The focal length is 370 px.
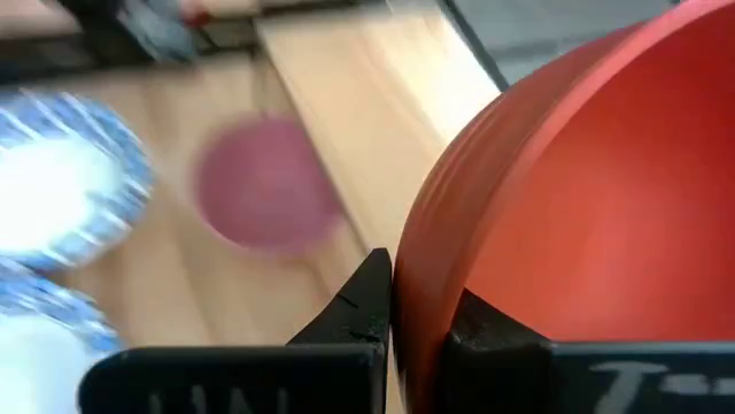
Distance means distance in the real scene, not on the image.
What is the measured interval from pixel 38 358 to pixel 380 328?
381mm

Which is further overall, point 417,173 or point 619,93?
point 417,173

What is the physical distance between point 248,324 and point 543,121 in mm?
350

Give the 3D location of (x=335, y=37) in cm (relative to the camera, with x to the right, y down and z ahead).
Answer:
(-2.7, -15.3, 33.7)

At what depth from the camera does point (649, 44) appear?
6.4cm

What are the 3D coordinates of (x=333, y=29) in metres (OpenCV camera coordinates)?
(-0.029, -0.162, 0.341)

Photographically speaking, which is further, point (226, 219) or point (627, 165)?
point (226, 219)

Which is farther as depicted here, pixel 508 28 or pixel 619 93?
pixel 508 28

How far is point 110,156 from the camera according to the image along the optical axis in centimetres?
38.4

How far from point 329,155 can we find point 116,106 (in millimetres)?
296

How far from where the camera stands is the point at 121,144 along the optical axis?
385mm

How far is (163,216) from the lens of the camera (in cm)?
38.1

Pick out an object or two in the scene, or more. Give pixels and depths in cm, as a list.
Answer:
- bowl (597, 230): 13.6 cm

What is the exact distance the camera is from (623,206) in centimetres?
13.4

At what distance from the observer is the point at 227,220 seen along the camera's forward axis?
379mm

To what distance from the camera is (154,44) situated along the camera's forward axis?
0.440 metres

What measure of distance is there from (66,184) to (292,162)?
0.737 ft

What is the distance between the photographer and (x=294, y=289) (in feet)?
1.250
